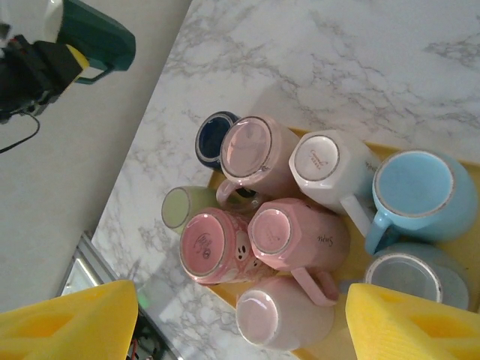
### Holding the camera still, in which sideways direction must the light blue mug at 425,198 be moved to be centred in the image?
Left

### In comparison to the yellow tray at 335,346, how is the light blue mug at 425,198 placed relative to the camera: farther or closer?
Closer

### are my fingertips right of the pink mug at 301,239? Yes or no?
No

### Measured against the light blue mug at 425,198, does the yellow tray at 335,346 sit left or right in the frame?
Left

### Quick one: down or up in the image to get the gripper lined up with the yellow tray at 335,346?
Down

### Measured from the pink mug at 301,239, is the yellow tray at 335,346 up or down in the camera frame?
Down

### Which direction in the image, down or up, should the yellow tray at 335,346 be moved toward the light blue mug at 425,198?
Up

